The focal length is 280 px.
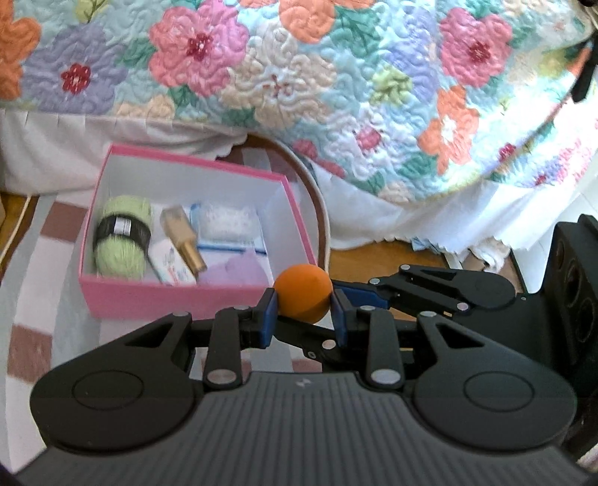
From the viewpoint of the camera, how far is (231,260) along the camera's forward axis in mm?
400

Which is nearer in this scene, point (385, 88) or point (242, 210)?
point (385, 88)

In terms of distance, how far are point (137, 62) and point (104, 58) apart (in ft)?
0.18

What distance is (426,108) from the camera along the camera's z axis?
1.138ft

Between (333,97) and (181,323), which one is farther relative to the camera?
(333,97)

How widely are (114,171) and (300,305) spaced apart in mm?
344

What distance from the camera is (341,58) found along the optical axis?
11.91 inches

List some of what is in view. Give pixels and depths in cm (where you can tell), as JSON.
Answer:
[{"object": "open pink box", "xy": [168, 295], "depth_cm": 25.3}, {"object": "round hoop", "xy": [321, 209]}, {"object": "floral quilt", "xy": [299, 75], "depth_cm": 32.3}, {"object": "white lace packet", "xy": [228, 224]}, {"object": "green yarn skein", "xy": [122, 239], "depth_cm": 26.9}, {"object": "gold bottle", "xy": [183, 239], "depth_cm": 36.5}]

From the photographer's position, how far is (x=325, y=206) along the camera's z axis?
1.629 feet

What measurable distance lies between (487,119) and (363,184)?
0.30 meters

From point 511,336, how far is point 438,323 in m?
0.08

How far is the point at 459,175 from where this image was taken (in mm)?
453

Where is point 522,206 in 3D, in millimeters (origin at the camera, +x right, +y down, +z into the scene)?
(566, -60, 545)

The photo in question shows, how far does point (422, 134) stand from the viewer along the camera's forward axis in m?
0.38

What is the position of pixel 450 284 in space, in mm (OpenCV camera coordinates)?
(103, 38, 170)

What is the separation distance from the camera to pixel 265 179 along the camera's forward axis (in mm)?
439

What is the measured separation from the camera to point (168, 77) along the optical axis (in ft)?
1.10

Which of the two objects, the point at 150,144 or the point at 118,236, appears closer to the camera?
the point at 118,236
